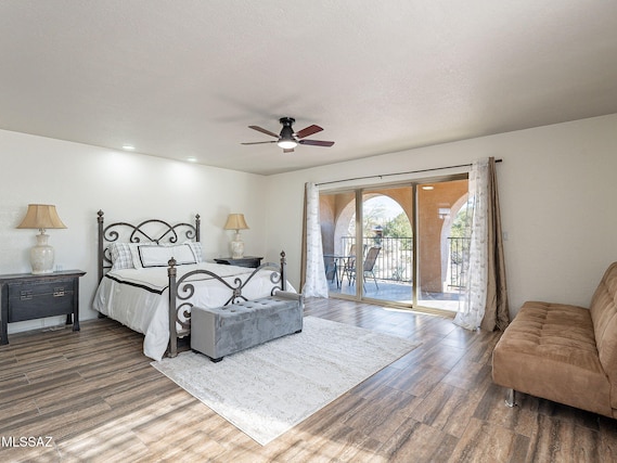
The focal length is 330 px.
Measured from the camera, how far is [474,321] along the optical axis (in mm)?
4347

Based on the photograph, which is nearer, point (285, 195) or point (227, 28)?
point (227, 28)

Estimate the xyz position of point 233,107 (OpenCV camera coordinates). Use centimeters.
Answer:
(-76, -126, 332)

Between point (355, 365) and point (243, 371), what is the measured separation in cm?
105

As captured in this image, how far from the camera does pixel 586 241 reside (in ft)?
12.5

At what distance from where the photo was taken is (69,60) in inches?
94.3

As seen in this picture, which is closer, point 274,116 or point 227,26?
point 227,26

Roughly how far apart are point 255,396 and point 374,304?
11.7 feet

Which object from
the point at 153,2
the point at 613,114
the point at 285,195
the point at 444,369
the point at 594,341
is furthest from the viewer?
the point at 285,195

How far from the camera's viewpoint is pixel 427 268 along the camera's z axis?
523 cm

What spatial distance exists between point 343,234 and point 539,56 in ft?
13.8

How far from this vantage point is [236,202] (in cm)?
680

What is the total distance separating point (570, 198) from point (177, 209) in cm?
577

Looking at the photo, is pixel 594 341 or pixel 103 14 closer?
pixel 103 14

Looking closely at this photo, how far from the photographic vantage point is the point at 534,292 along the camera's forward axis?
4160mm

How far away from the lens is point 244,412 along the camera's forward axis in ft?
7.63

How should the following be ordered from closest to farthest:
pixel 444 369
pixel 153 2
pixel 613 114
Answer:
pixel 153 2 → pixel 444 369 → pixel 613 114

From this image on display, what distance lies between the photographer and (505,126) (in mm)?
4065

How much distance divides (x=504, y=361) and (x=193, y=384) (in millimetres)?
2445

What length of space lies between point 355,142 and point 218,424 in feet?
12.5

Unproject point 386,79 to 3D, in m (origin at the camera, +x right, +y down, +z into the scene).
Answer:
(0.65, -1.27, 2.75)

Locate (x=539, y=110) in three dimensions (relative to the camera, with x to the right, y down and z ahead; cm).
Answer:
(245, -129, 350)

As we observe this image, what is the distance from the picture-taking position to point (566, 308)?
356 cm
